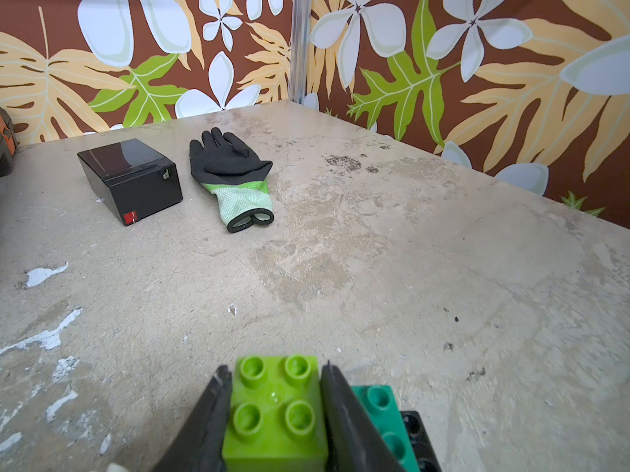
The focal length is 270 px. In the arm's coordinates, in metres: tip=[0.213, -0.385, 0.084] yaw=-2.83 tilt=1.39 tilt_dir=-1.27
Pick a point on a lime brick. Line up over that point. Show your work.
Lime brick: at (276, 439)
Spot straight below the gripper: (280, 381)
Offset right in the image ≈ -0.002 m
Offset up in the image ≈ -0.018 m
Image right, in the arm's axes = (cos(yaw), sin(yaw)) = (cos(-2.83), sin(-2.83)) = (-0.952, -0.307)
Image up, in the arm's axes = (-sin(yaw), cos(yaw)) = (0.307, -0.952)
Move = offset right · image right + offset up · image up = -0.002 · (-0.952, -0.307) + (-0.018) · (0.307, -0.952) = (-0.004, 0.018) m
Goal = tip + move = (0.213, -0.385) + (-0.004, 0.018) = (0.209, -0.367) m
Length of the move = √((-0.004)² + 0.018²) = 0.018 m
Lined up already (within 0.02 m)? 0.018 < 0.02, so yes
